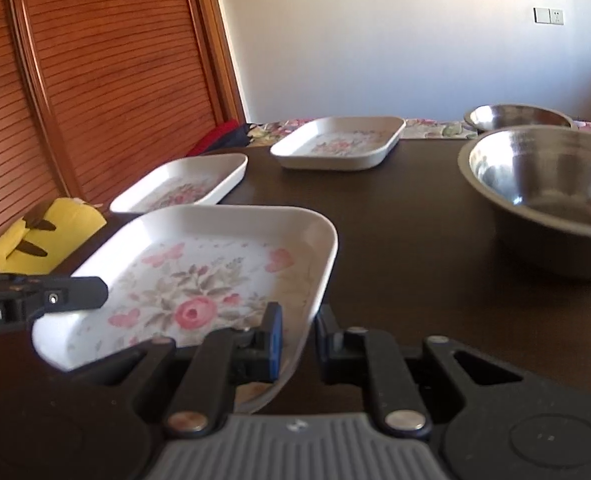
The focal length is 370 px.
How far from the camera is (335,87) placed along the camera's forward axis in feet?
6.515

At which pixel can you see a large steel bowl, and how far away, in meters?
(571, 188), 0.236 meters

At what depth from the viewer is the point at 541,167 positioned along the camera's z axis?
24.4cm

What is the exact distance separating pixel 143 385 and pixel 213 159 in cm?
41.0

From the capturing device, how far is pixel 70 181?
0.776m

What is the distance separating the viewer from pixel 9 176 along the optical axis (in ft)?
2.110

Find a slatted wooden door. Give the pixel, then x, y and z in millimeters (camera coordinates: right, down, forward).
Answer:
(47, 73), at (-590, -386, 664)

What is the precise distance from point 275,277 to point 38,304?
0.111 metres

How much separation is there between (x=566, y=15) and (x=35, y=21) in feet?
7.109

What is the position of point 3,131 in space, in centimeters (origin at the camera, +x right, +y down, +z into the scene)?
(-65.8, -23.6, 61.3)

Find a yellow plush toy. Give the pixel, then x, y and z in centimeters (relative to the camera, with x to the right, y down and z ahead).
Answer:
(36, 239), at (-51.9, 0.2, 61.1)

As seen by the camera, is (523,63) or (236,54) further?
(236,54)

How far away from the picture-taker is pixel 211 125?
1.273 metres

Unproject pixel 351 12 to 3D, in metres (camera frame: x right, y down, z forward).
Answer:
(0.300, -1.217, 1.703)

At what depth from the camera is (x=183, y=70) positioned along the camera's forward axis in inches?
43.41

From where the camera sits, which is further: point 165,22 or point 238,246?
point 165,22

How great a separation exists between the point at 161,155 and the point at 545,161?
1.049 meters

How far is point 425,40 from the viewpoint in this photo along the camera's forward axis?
164.2 centimetres

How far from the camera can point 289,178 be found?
393 millimetres

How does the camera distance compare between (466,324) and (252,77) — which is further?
(252,77)
